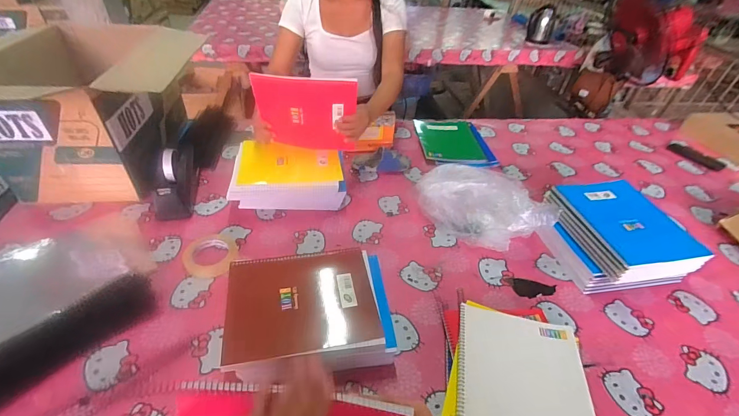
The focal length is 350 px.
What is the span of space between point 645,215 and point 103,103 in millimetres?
1206

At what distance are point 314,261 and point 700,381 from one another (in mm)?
739

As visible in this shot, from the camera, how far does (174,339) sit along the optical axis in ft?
2.037

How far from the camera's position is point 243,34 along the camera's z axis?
2.211 metres

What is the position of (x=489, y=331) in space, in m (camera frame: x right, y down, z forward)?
(0.218, 0.224, 0.632)

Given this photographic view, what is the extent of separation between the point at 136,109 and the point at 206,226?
359 millimetres

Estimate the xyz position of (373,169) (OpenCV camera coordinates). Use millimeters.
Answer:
(13, -115, 1052)

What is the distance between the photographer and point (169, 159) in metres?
0.851

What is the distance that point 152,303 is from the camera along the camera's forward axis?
667 millimetres

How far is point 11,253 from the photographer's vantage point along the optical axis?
0.724 m

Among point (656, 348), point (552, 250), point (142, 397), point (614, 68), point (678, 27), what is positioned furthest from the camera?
point (614, 68)

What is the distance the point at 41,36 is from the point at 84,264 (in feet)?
2.270

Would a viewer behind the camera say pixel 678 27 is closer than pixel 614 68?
Yes

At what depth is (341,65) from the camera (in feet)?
3.890

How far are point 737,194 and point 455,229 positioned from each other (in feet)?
3.138

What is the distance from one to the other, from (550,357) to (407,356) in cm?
24.1

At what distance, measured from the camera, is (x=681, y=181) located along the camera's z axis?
3.769 ft

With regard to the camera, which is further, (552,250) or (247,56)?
(247,56)

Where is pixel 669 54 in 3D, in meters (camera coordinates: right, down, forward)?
(1.449, -0.741, 1.686)

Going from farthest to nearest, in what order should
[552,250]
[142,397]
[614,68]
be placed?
[614,68], [552,250], [142,397]

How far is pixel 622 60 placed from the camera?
6.212 ft

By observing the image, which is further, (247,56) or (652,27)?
(247,56)

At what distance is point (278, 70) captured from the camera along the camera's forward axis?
45.36 inches
